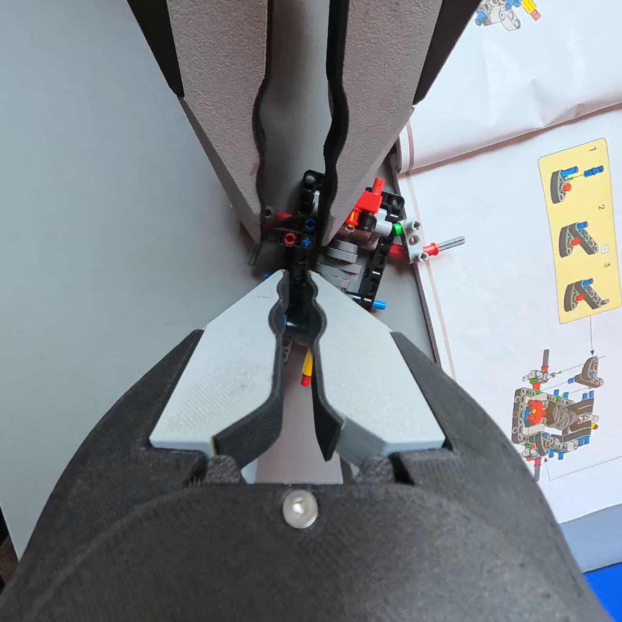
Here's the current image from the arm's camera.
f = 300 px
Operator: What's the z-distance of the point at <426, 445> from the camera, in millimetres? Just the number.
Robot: 66
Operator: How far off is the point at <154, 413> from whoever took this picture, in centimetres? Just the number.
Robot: 6.8
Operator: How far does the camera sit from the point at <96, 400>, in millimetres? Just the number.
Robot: 175
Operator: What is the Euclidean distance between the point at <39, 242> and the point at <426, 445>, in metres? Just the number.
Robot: 0.204
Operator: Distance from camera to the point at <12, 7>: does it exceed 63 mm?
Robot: yes
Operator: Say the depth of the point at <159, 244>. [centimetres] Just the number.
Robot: 16.1
